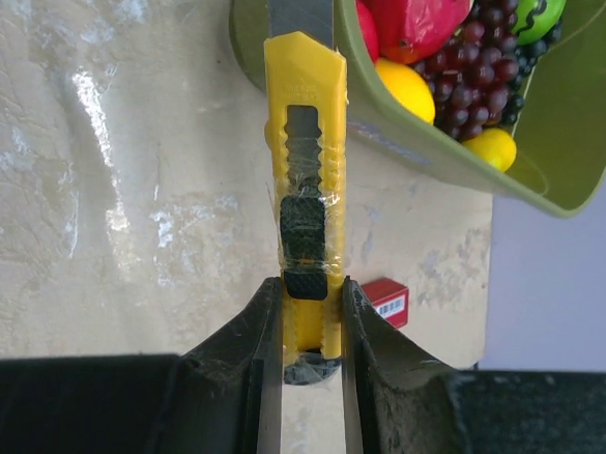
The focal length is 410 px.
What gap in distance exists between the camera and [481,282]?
2.074 feet

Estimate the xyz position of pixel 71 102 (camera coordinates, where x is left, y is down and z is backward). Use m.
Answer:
(0.156, -0.084, -0.279)

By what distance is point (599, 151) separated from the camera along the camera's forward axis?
406 millimetres

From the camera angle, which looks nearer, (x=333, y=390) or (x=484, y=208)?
(x=333, y=390)

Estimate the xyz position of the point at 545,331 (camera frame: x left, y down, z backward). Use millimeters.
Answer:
(-363, 156, -589)

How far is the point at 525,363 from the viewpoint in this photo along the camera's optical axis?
0.63 metres

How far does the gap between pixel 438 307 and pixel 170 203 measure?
41.4cm

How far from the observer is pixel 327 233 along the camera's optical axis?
0.13 m

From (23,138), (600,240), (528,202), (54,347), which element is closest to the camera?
(23,138)

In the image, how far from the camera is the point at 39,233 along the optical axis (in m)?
0.28

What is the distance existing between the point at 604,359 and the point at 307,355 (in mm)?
570

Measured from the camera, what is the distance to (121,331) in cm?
32.9

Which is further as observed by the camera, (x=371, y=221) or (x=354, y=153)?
(x=371, y=221)

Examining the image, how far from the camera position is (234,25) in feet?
1.00

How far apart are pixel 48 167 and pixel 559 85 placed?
509 mm

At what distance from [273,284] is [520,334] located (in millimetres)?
618

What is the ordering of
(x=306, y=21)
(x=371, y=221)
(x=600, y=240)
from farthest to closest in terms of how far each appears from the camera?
(x=600, y=240) → (x=371, y=221) → (x=306, y=21)

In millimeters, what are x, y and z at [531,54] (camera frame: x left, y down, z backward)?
(-258, -195, -451)

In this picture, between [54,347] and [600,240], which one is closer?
[54,347]

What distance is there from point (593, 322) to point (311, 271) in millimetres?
566

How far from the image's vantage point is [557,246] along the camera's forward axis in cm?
54.5

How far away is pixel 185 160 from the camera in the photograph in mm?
331

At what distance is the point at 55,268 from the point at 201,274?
0.11 m
